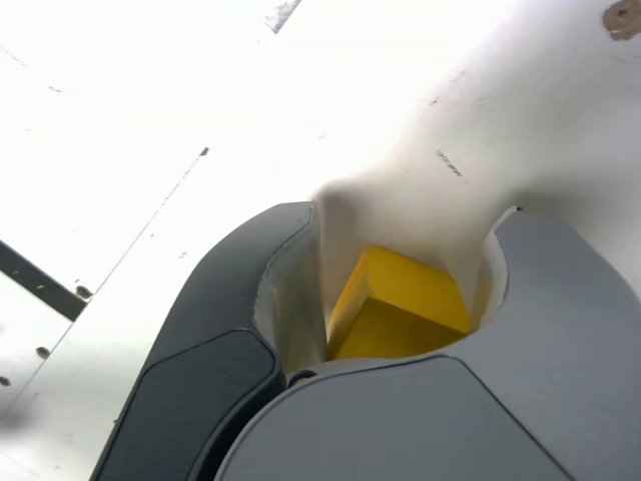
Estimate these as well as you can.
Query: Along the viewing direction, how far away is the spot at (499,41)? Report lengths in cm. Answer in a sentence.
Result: The camera sees the spot at (499,41) at a depth of 12.2 centimetres.
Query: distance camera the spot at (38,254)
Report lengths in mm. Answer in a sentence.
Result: The spot at (38,254) sits 198 millimetres from the camera.
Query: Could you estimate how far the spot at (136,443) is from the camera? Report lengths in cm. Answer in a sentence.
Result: In camera coordinates, the spot at (136,443) has a depth of 5.9 centimetres.
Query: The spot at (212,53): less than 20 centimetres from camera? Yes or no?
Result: yes
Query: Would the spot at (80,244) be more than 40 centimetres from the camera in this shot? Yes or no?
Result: no
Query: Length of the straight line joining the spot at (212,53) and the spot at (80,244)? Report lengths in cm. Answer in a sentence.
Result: The actual distance between the spot at (212,53) and the spot at (80,244) is close to 11.6 centimetres.
